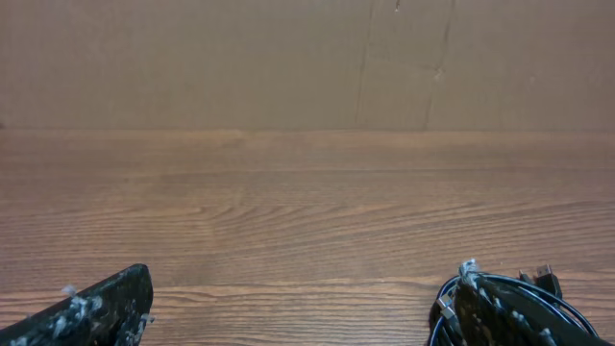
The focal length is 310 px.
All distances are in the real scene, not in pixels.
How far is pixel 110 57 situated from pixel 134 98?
7.6 centimetres

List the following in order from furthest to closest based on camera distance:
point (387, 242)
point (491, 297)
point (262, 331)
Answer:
1. point (387, 242)
2. point (262, 331)
3. point (491, 297)

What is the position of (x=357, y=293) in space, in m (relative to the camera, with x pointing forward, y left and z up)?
(0.295, -0.047, -0.114)

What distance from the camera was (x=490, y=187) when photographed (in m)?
0.462

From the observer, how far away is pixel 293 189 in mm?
440

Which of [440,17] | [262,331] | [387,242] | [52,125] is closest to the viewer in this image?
[262,331]

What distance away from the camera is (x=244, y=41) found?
541 millimetres

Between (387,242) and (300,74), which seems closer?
(387,242)

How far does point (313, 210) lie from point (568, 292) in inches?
10.89

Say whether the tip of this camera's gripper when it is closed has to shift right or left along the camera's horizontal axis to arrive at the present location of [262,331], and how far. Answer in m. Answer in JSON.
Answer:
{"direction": "left", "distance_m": 0.037}

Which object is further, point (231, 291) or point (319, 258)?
point (319, 258)

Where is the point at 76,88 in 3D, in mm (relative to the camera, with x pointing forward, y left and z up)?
(558, 419, 154)

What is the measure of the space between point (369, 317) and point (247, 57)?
0.466 meters

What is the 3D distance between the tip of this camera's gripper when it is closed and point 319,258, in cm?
24.4

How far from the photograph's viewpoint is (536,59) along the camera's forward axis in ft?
1.957

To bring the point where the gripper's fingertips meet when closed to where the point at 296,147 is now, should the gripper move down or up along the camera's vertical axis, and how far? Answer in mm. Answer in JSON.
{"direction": "up", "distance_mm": 80}

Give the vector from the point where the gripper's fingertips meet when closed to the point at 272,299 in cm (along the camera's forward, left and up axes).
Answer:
(19.2, 3.2, -8.2)

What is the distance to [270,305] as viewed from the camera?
0.281 meters

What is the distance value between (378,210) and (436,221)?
0.073m

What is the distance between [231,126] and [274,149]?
0.127 m

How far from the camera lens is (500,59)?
23.29 inches

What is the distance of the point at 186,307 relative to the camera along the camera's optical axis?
0.906 feet

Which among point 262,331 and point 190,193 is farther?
point 190,193

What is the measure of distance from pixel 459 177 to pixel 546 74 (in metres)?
0.337

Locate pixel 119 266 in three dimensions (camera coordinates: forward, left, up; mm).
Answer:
(311, 190, -93)

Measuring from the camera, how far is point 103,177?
0.451 meters

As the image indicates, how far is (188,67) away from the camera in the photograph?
0.556m
